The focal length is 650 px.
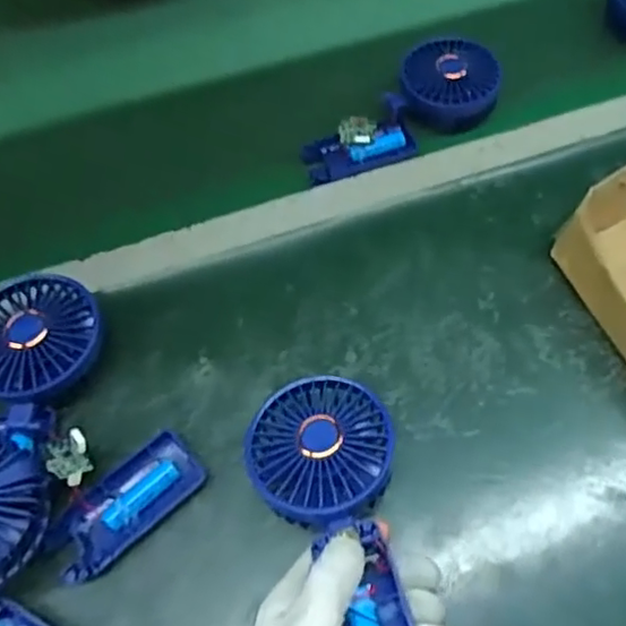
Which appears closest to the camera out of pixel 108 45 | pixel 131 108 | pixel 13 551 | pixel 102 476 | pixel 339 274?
pixel 13 551

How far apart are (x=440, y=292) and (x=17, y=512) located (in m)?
0.302

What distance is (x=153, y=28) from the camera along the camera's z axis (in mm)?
804

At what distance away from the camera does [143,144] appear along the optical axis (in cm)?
65.5

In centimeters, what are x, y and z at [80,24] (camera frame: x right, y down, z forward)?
(-28.0, -35.4, 79.8)

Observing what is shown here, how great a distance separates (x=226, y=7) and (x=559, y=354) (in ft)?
1.968

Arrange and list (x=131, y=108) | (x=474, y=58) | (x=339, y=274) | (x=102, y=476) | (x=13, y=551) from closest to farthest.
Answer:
(x=13, y=551) → (x=102, y=476) → (x=339, y=274) → (x=474, y=58) → (x=131, y=108)

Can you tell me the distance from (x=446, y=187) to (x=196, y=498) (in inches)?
11.71

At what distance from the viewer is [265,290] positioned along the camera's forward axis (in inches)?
19.73

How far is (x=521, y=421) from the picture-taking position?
17.59 inches

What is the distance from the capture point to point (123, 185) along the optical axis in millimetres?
667

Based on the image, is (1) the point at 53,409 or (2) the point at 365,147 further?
(2) the point at 365,147

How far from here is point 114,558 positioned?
1.398 feet

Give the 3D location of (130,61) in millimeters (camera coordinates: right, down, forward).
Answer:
(-229, -322, 832)

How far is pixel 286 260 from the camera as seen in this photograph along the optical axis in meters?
0.506

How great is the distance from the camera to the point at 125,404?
47.4cm

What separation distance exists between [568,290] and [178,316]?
0.293 metres

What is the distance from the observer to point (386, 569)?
0.378 m

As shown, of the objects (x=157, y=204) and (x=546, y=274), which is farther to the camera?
(x=157, y=204)

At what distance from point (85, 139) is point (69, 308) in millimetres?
215

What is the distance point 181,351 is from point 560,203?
0.317 metres

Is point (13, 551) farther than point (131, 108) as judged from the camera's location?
No

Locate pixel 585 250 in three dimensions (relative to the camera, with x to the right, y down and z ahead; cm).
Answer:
(19.0, -4.4, 43.4)
